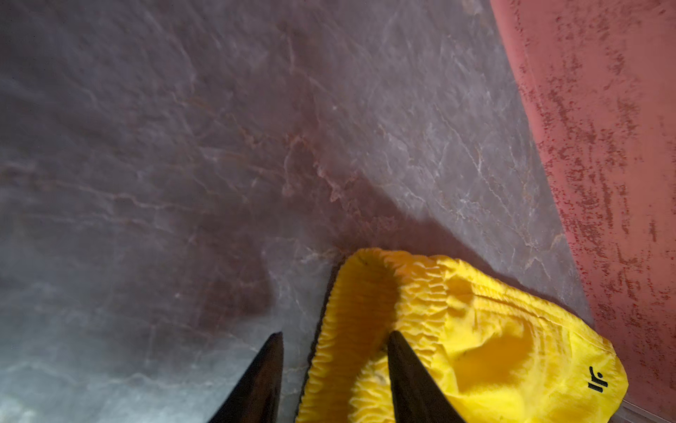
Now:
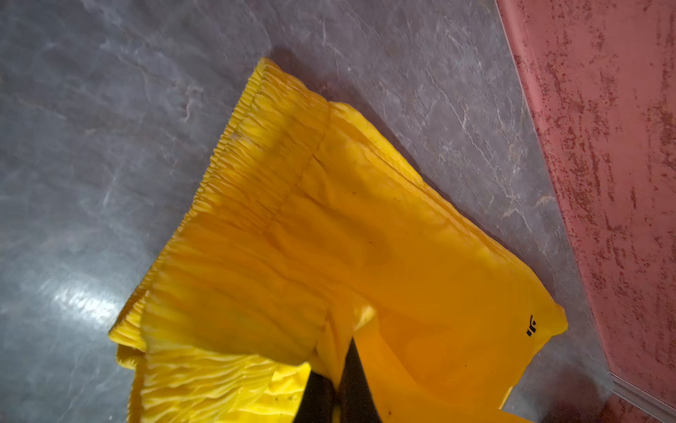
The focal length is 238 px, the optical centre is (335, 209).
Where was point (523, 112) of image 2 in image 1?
[532, 146]
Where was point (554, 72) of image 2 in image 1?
[559, 99]
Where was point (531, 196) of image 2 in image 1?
[546, 239]
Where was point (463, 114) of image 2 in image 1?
[478, 156]
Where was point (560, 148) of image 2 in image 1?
[565, 180]
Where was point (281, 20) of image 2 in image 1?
[213, 30]
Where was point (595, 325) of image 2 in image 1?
hidden
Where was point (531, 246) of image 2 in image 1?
[551, 294]
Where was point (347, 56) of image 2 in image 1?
[330, 89]
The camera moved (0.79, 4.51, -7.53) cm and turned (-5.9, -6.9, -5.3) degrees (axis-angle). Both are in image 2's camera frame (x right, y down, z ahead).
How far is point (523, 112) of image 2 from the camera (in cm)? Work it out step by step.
Match in image 1: (532, 146)
Lens distortion: small
Corrected for the turn = (532, 146) rotated by (5.9, 6.9, 5.3) degrees = (601, 132)
Shift in x = 601 − 523 = 78 px
Pixels from centre = 601 − 335 = 266 px
Depth = (focal length × move right − pixels from centre × move ahead) / shift = (238 × 0.79 − 266 × (-7.53)) / 78 = (188.02 − (-2002.98)) / 78 = 2191 / 78 = 28.1 cm
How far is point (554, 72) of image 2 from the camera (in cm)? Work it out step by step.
Match in image 1: (559, 99)
Lens distortion: small, but non-square pixels can throw off triangulation
Estimated depth ≈ 27.0 cm
